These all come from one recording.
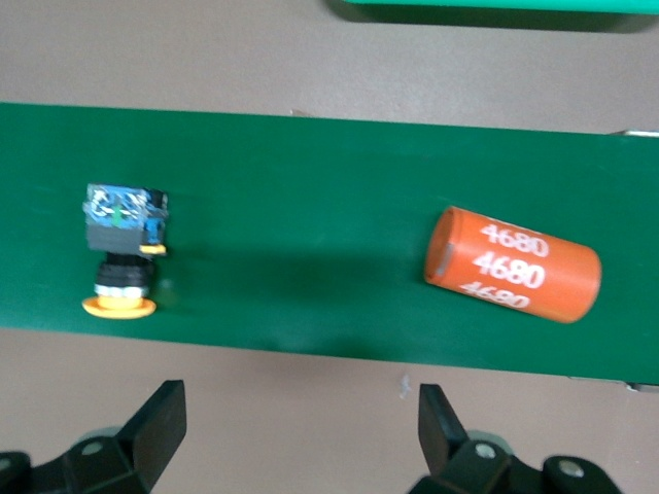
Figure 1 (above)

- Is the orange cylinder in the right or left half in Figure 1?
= right
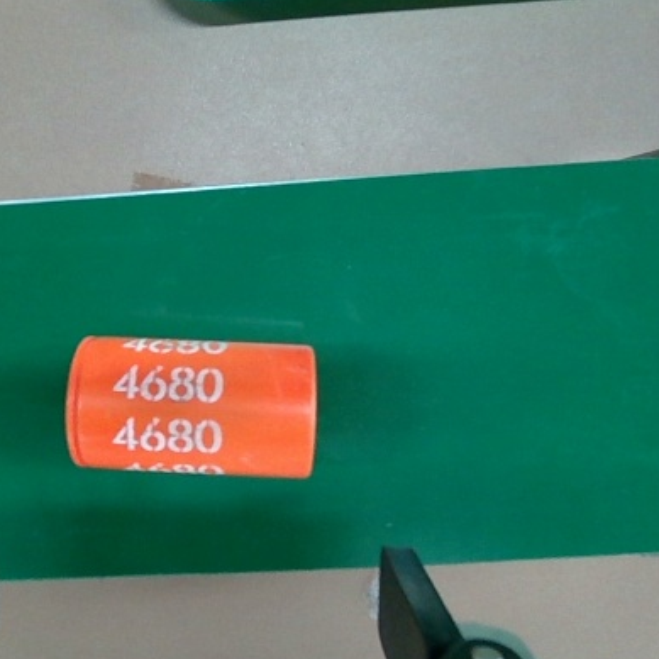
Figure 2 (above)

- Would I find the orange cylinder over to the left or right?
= left
